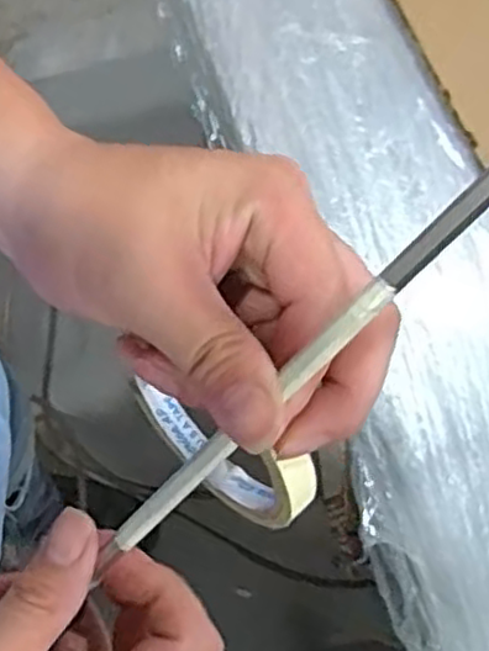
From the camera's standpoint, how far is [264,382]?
219mm

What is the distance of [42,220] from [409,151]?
510mm

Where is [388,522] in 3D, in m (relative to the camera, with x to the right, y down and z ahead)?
(0.105, 0.146, 0.596)

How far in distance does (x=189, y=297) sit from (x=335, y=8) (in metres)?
0.564

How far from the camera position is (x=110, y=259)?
22.9 centimetres

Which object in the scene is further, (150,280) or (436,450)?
(436,450)

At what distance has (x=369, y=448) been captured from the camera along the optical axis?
61.9 cm

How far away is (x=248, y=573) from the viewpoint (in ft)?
4.344

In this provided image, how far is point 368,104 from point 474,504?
0.344 metres

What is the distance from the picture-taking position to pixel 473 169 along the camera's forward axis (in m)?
0.688

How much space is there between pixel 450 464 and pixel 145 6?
3.783ft

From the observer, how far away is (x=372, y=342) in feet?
0.786

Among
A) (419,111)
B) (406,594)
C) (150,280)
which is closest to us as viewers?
(150,280)

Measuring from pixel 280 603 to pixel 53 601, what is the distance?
112.4 cm

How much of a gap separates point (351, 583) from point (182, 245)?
1.152m

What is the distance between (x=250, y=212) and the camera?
0.235m

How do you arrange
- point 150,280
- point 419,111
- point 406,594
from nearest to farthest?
point 150,280
point 406,594
point 419,111

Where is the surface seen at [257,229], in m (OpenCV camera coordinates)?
(0.004, -0.028, 0.238)

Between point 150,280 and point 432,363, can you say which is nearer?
point 150,280

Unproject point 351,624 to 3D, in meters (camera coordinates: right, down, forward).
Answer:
(0.168, 0.475, 1.272)

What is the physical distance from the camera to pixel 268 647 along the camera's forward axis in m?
1.294

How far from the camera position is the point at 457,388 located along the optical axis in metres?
0.641
